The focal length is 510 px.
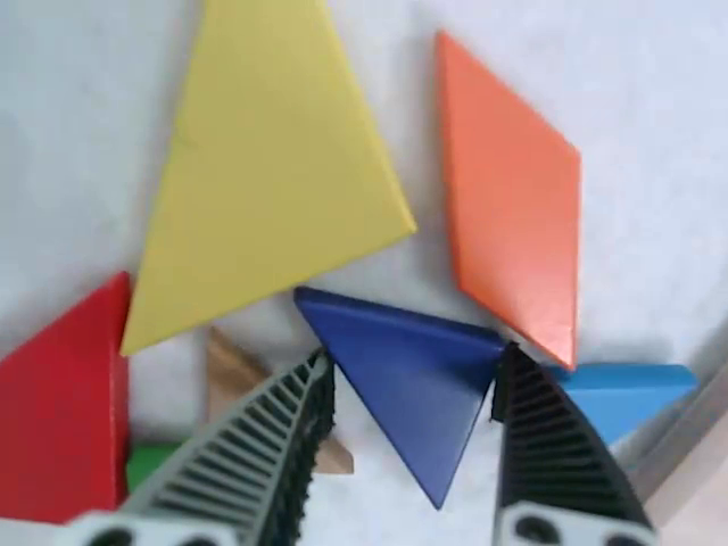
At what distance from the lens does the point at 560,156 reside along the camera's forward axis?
9.4 cm

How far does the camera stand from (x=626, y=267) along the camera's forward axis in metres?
0.112

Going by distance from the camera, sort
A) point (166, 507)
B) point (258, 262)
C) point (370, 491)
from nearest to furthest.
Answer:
1. point (166, 507)
2. point (258, 262)
3. point (370, 491)

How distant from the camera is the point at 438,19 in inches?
3.64

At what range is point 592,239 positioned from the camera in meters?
0.109

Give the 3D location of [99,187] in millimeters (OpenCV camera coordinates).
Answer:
(-52, -17, 101)

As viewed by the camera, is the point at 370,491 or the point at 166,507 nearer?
the point at 166,507

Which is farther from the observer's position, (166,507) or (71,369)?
(71,369)

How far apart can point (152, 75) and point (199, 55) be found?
14 mm

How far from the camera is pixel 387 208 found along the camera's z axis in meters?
0.095

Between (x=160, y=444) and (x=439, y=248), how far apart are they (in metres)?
0.080

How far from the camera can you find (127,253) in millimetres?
106

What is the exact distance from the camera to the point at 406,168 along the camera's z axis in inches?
4.01

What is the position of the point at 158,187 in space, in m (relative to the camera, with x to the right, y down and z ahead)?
(-0.041, -0.017, 0.101)

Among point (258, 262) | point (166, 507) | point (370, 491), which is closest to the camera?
point (166, 507)

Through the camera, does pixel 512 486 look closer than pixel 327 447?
Yes

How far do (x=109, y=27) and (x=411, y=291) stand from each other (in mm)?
76

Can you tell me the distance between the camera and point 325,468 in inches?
4.64

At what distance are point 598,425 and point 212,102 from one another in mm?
105

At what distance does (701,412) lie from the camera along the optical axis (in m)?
0.125

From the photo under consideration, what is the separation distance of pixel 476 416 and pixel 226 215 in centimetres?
6.7

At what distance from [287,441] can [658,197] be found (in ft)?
0.289

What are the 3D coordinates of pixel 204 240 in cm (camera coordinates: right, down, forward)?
(-3.0, -0.6, 9.7)
